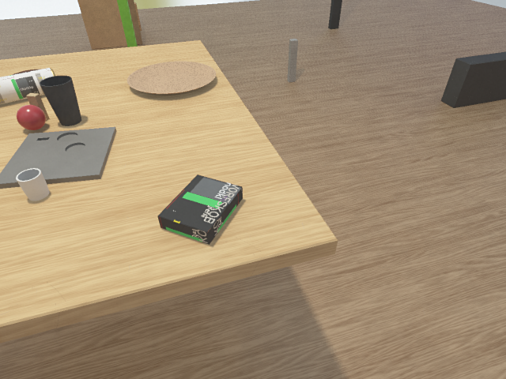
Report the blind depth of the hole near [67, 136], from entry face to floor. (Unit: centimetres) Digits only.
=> 0.5
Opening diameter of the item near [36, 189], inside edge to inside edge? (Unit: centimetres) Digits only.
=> 2.7
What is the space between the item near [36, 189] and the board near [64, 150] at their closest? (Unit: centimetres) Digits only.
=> 1.0
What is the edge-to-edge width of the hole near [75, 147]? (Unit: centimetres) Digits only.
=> 3.2
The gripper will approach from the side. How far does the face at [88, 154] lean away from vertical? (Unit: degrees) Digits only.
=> 90
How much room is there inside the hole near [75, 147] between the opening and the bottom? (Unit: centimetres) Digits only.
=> 0.5
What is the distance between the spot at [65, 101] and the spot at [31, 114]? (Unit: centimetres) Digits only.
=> 6.4
